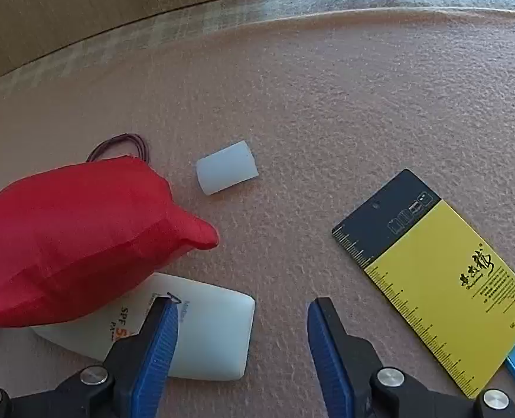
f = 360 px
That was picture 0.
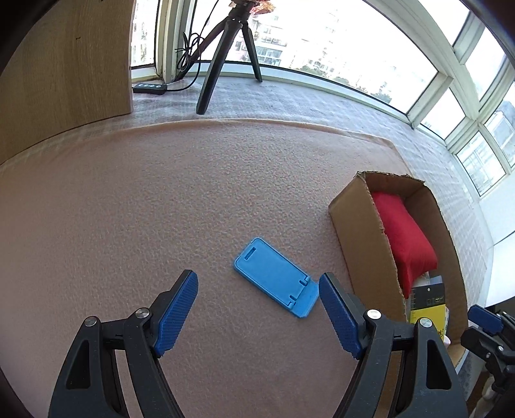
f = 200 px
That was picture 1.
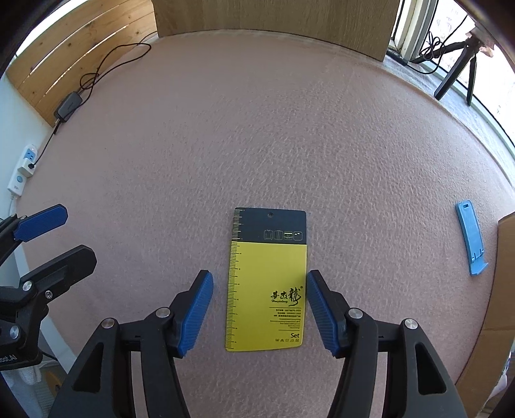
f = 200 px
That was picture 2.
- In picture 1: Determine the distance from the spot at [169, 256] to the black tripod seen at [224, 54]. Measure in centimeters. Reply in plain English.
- About 27.7 centimeters, straight-line.
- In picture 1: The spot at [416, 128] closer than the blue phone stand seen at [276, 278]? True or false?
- False
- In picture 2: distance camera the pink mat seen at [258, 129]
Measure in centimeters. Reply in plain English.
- That's 16.0 centimeters.
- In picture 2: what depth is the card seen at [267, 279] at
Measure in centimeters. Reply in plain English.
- The card seen at [267, 279] sits about 12.2 centimeters away.
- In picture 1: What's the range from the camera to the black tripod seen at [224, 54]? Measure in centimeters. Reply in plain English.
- The depth is 21.0 centimeters.
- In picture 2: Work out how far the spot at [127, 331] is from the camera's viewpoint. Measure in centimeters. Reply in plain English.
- Roughly 6.3 centimeters.
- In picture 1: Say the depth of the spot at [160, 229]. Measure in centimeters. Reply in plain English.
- The depth is 16.2 centimeters.
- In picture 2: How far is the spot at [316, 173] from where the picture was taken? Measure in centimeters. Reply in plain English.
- 14.4 centimeters, roughly.
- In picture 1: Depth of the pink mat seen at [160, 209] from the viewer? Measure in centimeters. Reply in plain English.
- The camera is 17.0 centimeters from the pink mat seen at [160, 209].
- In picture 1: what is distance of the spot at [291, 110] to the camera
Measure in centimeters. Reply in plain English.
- The depth is 31.8 centimeters.
